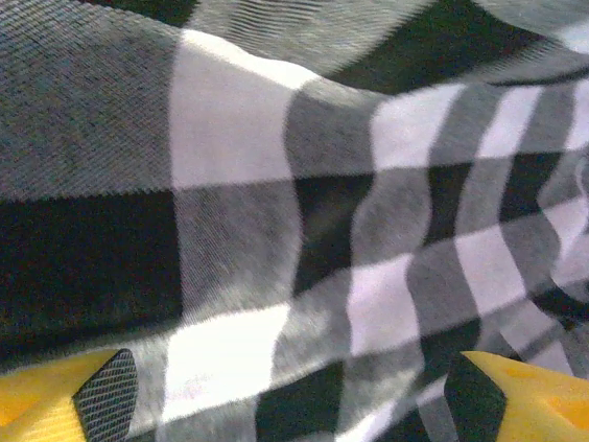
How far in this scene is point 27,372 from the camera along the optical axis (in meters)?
0.07

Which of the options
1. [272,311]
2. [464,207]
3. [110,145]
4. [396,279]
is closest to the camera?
[110,145]

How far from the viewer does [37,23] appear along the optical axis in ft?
0.27

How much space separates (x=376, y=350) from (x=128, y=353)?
4.56 inches

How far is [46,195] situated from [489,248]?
21.1 cm

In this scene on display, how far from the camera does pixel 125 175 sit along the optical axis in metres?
0.10

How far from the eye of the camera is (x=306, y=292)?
0.14 meters

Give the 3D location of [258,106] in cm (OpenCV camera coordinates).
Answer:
(-1.0, -3.3, 11.8)

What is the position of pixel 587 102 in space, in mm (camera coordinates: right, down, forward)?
(170, -69, 239)

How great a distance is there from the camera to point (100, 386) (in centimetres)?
8.1

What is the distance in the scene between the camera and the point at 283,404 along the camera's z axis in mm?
156

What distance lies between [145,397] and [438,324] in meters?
0.13

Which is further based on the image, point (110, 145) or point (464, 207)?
point (464, 207)

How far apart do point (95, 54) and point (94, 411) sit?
75mm

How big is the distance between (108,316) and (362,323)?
0.340 ft

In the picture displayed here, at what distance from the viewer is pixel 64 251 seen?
9.6 cm

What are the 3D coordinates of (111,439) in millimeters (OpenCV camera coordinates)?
(-39, 47, 87)

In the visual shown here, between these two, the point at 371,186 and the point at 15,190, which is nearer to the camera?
the point at 15,190

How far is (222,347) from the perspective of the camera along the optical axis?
0.13 meters

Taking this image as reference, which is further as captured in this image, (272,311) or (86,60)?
(272,311)

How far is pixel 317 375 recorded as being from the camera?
6.32 inches

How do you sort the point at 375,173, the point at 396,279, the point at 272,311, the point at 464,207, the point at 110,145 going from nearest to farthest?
1. the point at 110,145
2. the point at 272,311
3. the point at 375,173
4. the point at 396,279
5. the point at 464,207

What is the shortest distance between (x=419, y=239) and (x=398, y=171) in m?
0.04
